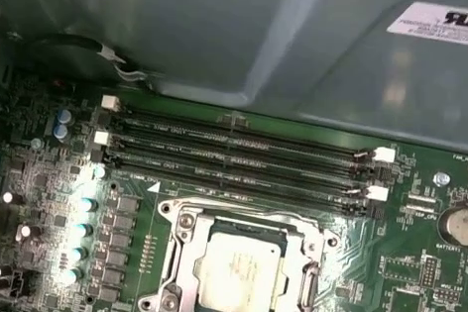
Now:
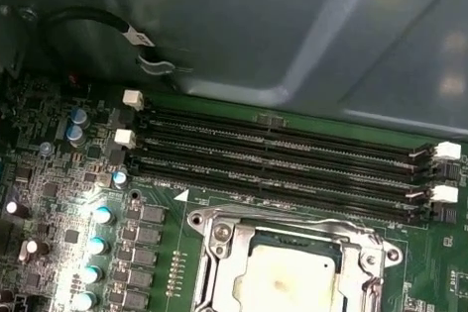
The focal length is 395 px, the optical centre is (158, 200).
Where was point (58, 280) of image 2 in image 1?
[49, 258]
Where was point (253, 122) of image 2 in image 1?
[218, 123]
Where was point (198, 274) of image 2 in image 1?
[166, 255]
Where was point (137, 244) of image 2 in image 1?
[115, 228]
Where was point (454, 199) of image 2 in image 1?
[384, 198]
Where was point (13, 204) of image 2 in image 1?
[9, 195]
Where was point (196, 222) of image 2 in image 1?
[166, 210]
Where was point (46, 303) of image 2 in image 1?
[39, 276]
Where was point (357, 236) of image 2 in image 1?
[302, 226]
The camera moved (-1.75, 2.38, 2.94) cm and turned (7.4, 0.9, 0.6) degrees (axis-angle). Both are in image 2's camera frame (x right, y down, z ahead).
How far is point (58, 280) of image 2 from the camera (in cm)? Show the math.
Match in image 1: (49, 258)
Lens distortion: small
Without the rotation = (49, 258) rotated by (-7.4, -0.9, -0.6) degrees = (40, 313)
Shift in y = 313 − 280 = 33 px
Pixels from centre = 313 − 200 = 113 px
Depth = (focal length × move down − pixels from centre × move ahead) / shift = (395 × 2.38 − 113 × 2.94) / 33 = (940.1 − 332.22) / 33 = 607.88 / 33 = 18.4 cm
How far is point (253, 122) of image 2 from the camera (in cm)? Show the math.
Match in image 1: (218, 123)
Lens distortion: small
Without the rotation = (218, 123) rotated by (-7.4, -0.9, -0.6) degrees = (210, 174)
Shift in y = 174 − 122 = 52 px
Pixels from centre = 174 − 200 = -26 px
Depth = (focal length × move down − pixels from centre × move ahead) / shift = (395 × 2.38 − (-26) × 2.94) / 52 = (940.1 − (-76.44)) / 52 = 1016.54 / 52 = 19.5 cm
